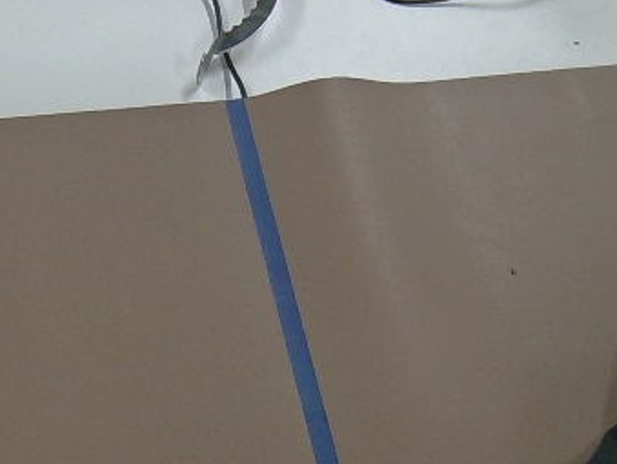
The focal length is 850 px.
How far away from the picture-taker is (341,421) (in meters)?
0.376

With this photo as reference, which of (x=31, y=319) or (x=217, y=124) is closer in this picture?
(x=31, y=319)

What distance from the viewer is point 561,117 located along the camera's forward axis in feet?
1.589

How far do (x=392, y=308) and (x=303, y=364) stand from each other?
0.178ft

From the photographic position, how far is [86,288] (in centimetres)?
37.4

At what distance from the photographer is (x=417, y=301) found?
16.24 inches

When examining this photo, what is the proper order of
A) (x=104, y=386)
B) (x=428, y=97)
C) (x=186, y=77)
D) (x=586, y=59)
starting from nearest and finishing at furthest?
(x=104, y=386) → (x=428, y=97) → (x=186, y=77) → (x=586, y=59)

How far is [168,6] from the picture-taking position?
585mm

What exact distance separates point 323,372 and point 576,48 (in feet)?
1.299

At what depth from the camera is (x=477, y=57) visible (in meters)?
0.636

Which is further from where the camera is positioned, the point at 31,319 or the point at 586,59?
the point at 586,59

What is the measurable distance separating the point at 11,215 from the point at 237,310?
112 millimetres

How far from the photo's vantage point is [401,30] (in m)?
0.629

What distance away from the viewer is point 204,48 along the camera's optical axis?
0.577 metres

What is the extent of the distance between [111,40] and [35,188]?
0.660ft

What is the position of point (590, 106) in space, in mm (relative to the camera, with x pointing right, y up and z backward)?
(158, 70, -493)

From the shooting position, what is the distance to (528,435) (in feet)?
1.304

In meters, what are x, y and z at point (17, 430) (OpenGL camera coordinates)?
(-0.121, -0.082, -0.340)

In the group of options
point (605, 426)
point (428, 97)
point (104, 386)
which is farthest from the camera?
point (428, 97)

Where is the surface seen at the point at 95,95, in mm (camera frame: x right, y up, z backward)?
(-135, 87, -539)

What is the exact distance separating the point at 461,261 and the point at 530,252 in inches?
1.56

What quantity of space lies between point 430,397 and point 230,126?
0.166 meters
